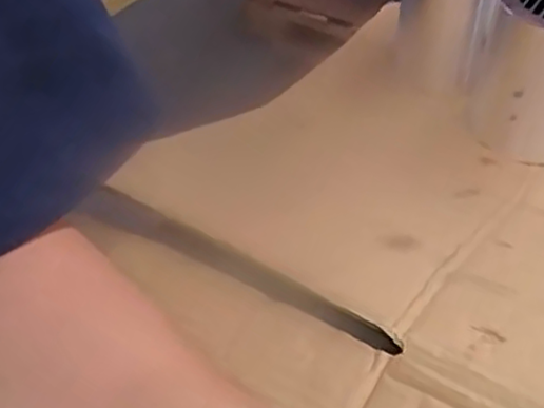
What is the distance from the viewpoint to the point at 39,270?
0.281 meters

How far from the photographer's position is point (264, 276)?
0.349 meters

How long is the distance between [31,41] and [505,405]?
0.784 feet

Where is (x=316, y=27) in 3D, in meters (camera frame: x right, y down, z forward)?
(0.124, -0.480, 1.927)

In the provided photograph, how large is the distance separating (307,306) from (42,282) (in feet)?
0.399

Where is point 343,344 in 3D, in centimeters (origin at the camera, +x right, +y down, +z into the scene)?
(3.3, 6.3, 32.9)

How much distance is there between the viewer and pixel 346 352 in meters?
0.325

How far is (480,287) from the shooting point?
0.364m

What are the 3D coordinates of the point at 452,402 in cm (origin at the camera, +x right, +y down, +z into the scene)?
(7.7, 8.4, 30.4)

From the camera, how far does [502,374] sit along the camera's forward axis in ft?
1.013

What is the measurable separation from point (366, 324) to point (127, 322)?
0.113 meters

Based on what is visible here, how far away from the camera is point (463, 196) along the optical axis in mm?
470

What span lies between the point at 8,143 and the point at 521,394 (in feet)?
0.753

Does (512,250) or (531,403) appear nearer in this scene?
(531,403)

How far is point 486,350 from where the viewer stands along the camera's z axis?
32.0 cm

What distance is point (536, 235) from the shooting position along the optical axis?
0.431 meters

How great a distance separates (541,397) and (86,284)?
0.628ft

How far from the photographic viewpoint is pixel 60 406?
0.253 metres
